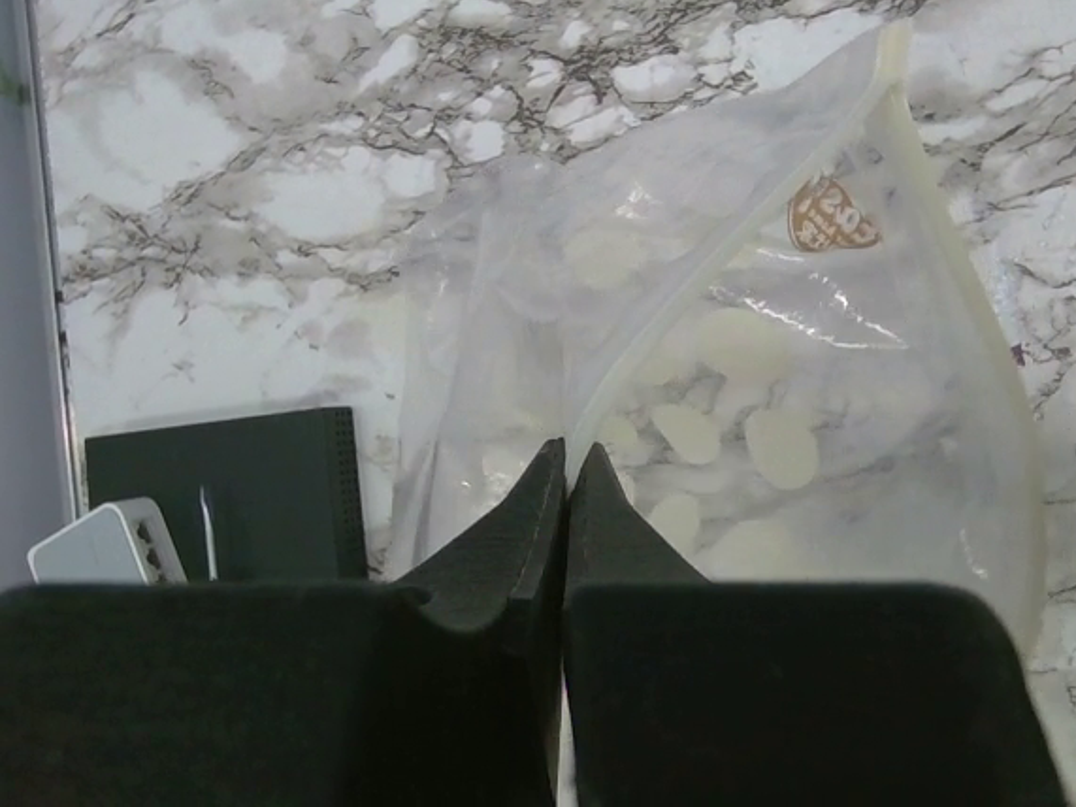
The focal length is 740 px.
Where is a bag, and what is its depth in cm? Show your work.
Location: (739, 298)
Edge pixels: (415, 299), (1001, 339)
Apparent size = sqrt((1001 - 415)^2 + (339 - 299)^2) = 587 px
True size ≈ 27.6 cm
Depth = focal length * true size / apparent size = 740 * 27.6 / 587 = 34.8 cm
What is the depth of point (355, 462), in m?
0.39
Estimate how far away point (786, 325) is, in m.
0.34
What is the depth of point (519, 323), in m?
0.37
